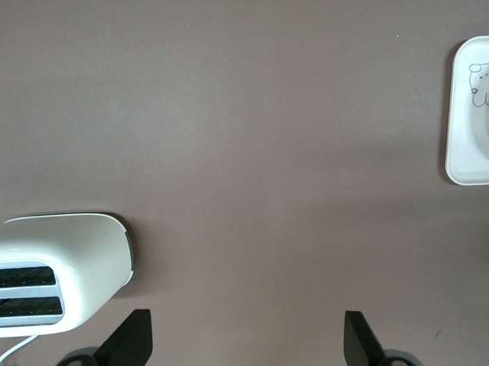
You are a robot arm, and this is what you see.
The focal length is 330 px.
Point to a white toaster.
[63, 271]
